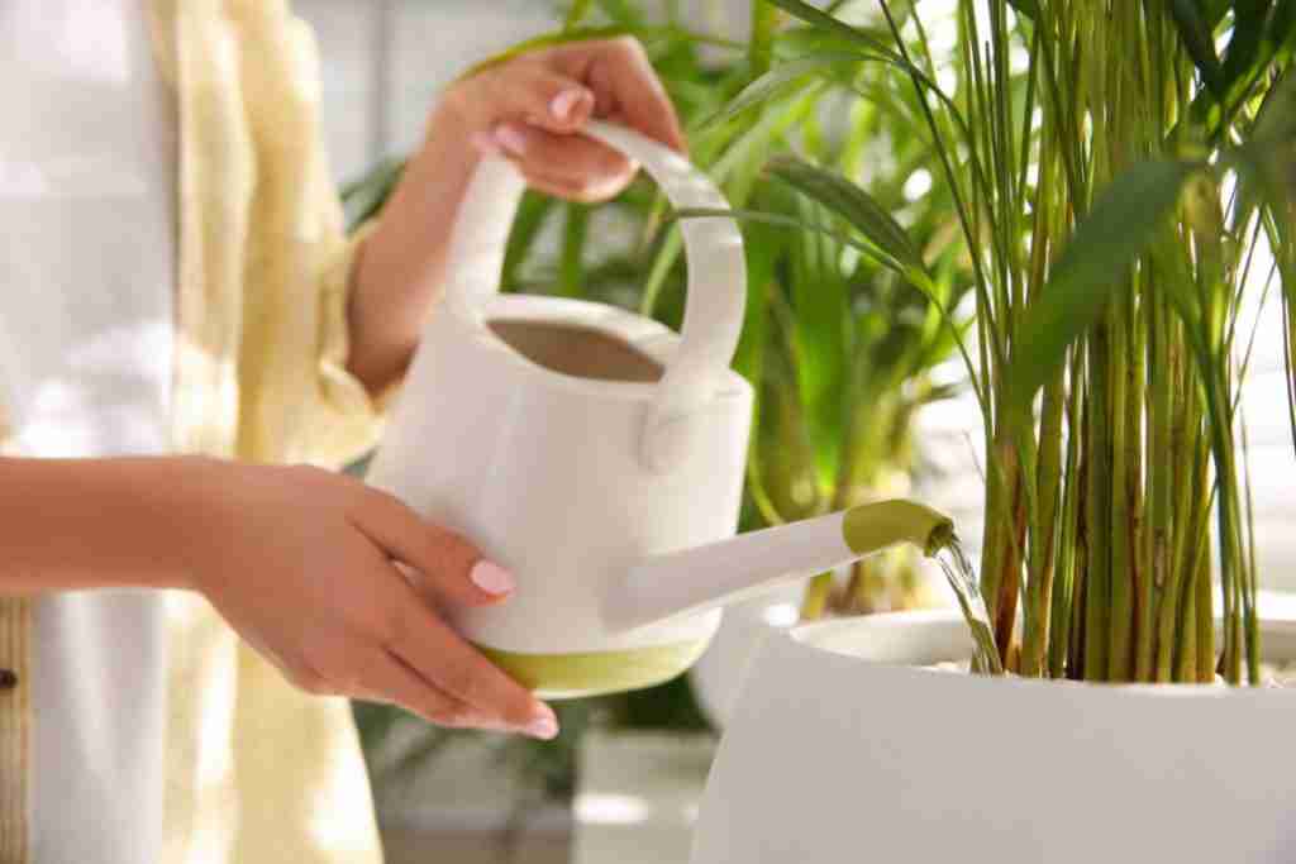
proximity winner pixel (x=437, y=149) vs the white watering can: the white watering can
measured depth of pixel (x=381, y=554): 42 in
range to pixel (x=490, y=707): 43 in
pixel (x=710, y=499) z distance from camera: 43 in
